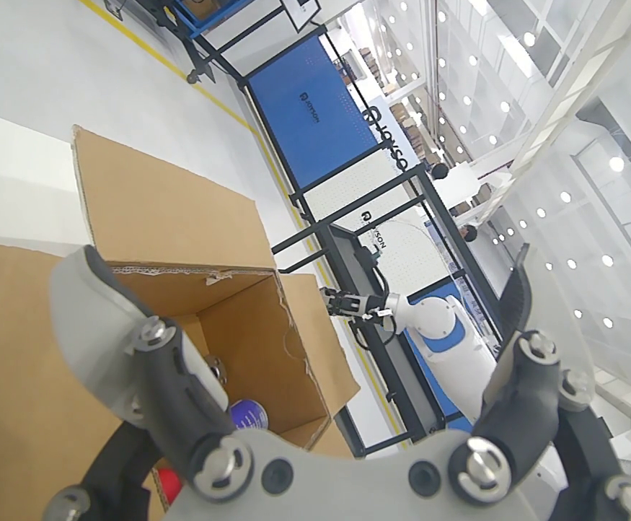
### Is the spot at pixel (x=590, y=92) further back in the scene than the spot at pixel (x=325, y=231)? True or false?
True

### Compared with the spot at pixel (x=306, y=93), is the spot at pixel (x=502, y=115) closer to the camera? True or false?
False

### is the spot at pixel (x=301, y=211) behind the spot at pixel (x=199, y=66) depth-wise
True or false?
True

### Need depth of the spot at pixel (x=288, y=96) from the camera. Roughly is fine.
11 feet

